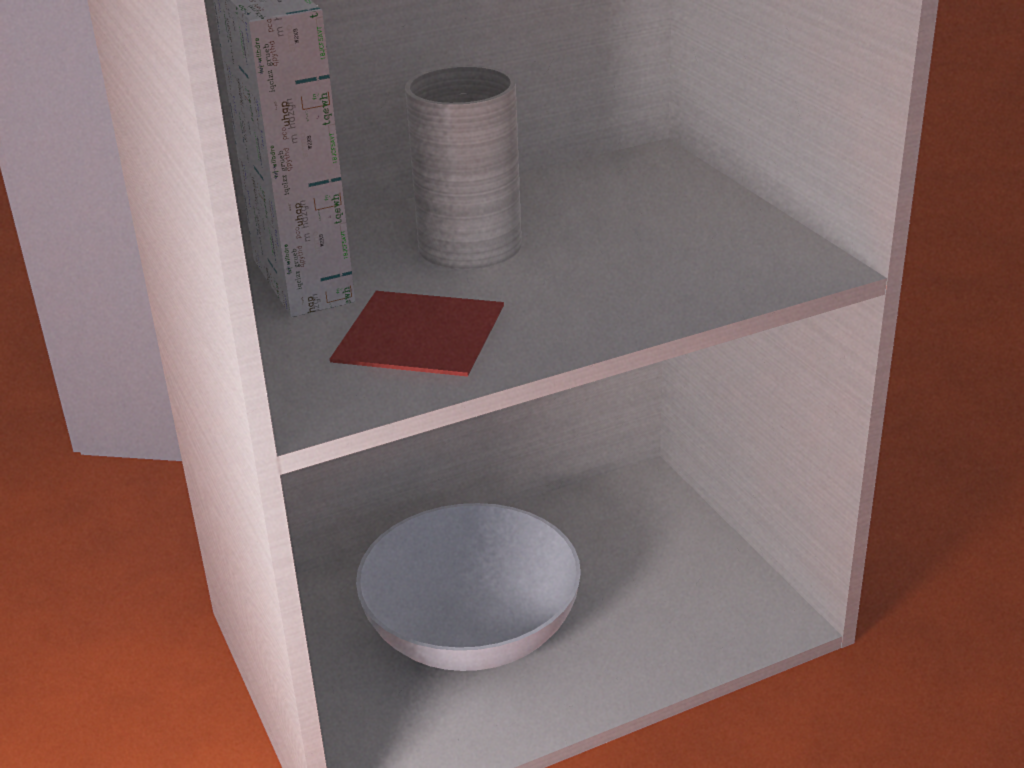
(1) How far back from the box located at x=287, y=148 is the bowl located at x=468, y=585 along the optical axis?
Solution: 27.9 cm
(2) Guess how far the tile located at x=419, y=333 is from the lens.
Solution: 79.0 cm
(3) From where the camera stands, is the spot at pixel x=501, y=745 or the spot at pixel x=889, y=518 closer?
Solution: The spot at pixel x=501, y=745
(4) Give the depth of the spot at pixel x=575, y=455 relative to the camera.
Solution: 113.9 cm
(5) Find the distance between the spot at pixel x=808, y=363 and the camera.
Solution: 93.4 cm
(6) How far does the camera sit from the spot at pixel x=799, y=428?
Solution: 96.6 cm
